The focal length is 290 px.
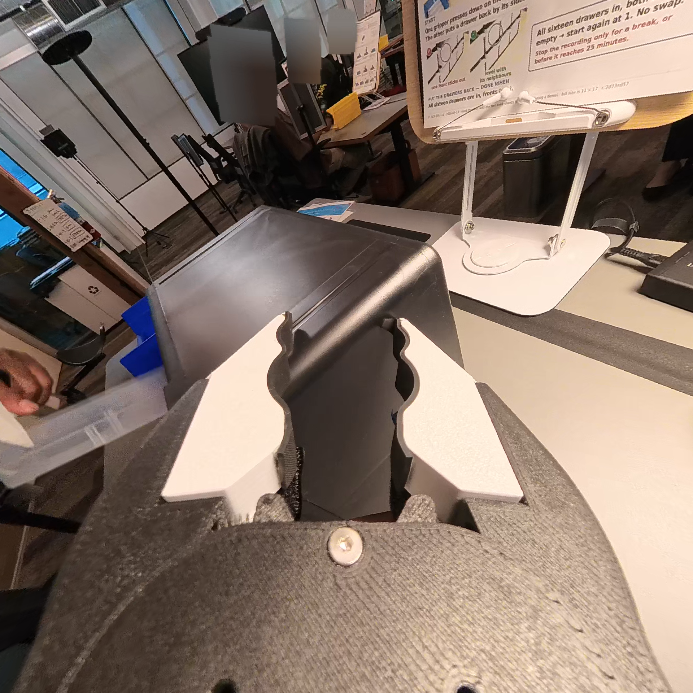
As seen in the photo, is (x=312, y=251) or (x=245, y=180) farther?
(x=245, y=180)

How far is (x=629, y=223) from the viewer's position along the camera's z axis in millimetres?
361

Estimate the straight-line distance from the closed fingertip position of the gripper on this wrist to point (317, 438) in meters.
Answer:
0.066

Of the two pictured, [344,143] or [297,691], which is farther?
[344,143]

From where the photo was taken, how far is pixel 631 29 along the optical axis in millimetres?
229

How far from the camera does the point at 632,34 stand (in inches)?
9.07

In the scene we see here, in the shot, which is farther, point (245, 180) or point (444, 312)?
point (245, 180)

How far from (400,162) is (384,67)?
3584 millimetres

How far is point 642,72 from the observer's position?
0.236 meters

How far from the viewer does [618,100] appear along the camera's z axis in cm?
25.5

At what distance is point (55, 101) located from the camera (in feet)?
15.706

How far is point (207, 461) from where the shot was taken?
6.8cm

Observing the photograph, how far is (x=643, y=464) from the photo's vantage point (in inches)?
8.94

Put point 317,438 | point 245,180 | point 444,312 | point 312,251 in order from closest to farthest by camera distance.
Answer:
point 317,438 < point 444,312 < point 312,251 < point 245,180

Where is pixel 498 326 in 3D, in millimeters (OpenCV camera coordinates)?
(187, -25, 358)

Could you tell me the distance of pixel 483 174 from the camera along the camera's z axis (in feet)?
7.586

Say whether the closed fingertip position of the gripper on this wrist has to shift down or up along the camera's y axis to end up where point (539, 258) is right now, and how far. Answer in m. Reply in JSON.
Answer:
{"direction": "up", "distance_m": 0.103}

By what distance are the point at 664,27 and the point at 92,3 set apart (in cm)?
715.8

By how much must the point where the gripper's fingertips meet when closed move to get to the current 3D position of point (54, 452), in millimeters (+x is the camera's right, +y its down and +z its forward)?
(-248, 105, 96)

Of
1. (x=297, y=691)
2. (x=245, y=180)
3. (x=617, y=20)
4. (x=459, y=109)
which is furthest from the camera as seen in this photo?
(x=245, y=180)

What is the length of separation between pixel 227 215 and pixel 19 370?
17.216ft

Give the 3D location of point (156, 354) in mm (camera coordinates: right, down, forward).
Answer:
(-345, 15, 529)

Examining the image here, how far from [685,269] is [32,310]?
18.385 feet

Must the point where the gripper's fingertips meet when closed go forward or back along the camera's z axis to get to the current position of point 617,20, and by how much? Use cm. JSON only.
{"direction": "forward", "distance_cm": 8.0}

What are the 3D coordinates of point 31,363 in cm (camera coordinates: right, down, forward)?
(-36.7, 2.0, 33.8)

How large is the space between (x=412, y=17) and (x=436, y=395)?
0.504 meters
